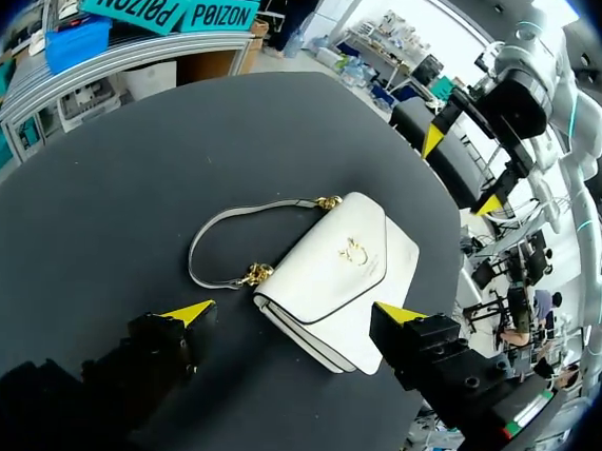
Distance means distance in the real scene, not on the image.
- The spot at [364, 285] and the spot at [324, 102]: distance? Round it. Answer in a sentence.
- The spot at [364, 285] and the spot at [324, 102] are 19 inches apart.
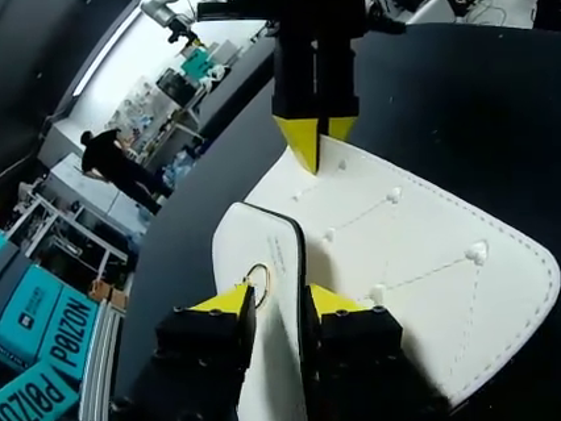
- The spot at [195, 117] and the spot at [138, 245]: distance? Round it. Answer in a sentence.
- The spot at [195, 117] and the spot at [138, 245] are 96 inches apart.
